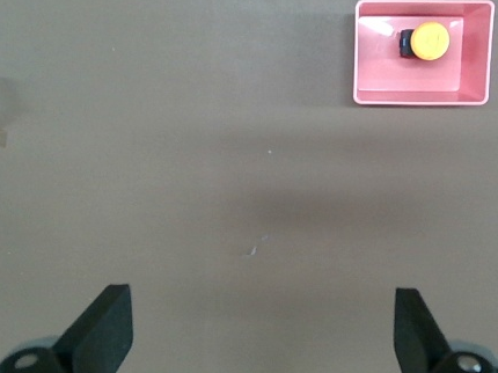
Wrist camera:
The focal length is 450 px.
1. With the camera turning rightward, would whatever is at the centre of the current view leave the shot earlier or later than the yellow button at x=429, y=41?
earlier
2. Would lifting the pink tray at x=388, y=79 straight up in the picture leave it on the left side of the image?
no
3. If someone accidentally deleted half the image and the pink tray at x=388, y=79 vanished, which half went, right or left?
right
4. Reading the camera's view from left to right, is the gripper reached before the yellow button at x=429, y=41?
yes
